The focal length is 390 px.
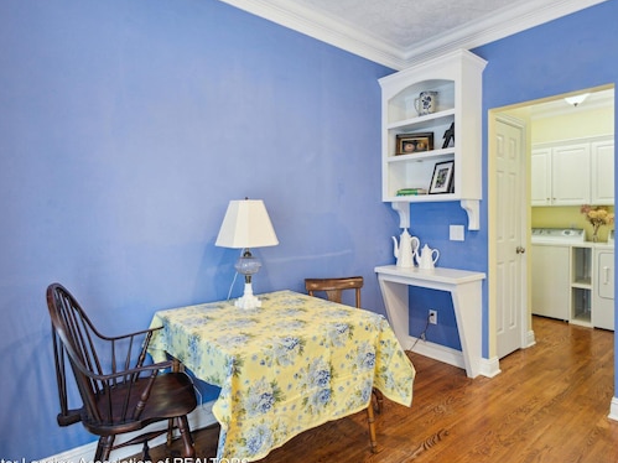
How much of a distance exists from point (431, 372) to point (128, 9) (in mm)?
3230

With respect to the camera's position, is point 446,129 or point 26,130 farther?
point 446,129

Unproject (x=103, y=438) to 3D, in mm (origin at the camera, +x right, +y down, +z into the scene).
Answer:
(-871, 882, 1723)

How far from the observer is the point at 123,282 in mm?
2134

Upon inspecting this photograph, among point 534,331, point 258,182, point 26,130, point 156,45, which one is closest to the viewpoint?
point 26,130

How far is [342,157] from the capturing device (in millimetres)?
3157

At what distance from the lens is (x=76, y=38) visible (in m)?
1.97

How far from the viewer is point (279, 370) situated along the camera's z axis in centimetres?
166

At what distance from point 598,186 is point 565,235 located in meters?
0.67

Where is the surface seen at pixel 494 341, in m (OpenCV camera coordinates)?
(1.49, 0.87, 3.08)

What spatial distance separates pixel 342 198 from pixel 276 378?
1798 millimetres

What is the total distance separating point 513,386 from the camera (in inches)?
111

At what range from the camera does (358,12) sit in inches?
111

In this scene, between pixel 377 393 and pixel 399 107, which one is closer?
pixel 377 393

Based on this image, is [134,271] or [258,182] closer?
[134,271]

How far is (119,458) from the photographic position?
2.11m

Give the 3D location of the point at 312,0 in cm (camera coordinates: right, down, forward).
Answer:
(3, -160, 268)

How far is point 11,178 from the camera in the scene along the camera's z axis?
1.83 metres

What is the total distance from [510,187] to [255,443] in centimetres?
289

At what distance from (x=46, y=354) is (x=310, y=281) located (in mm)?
1551

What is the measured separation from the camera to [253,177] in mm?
2613

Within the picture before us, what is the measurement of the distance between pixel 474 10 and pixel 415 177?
4.59 ft

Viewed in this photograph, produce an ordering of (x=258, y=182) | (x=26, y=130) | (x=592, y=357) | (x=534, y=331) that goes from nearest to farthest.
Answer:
(x=26, y=130)
(x=258, y=182)
(x=592, y=357)
(x=534, y=331)
